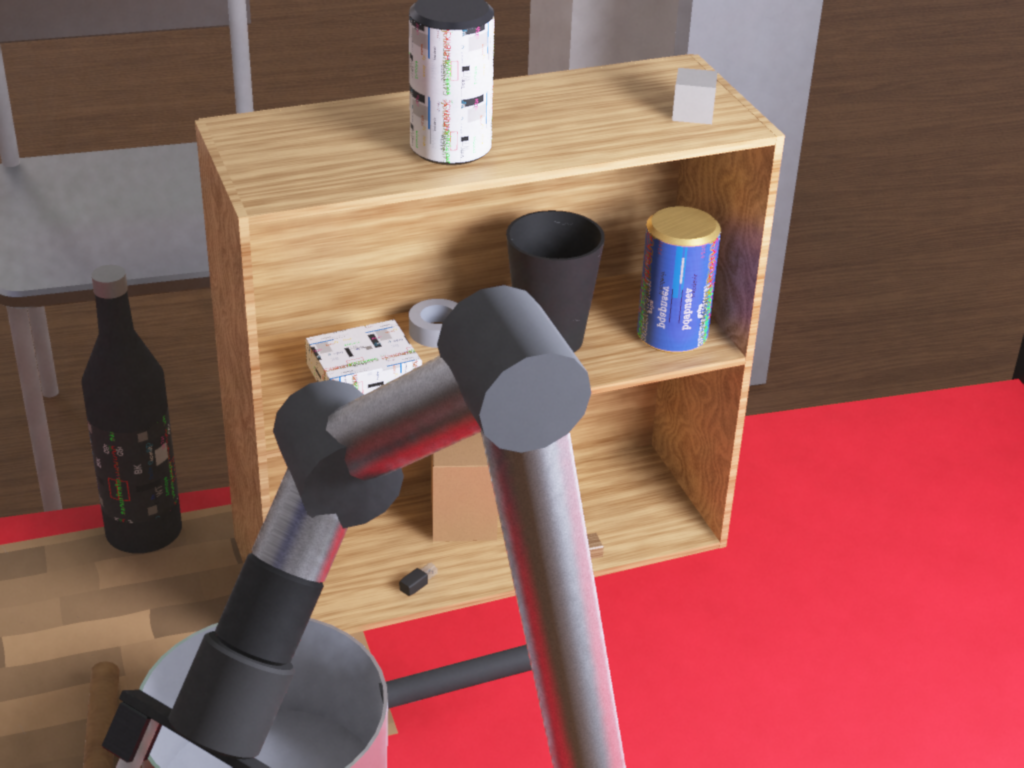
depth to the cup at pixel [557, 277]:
4.6 feet
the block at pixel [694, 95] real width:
0.1 feet
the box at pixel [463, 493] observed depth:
5.1 feet
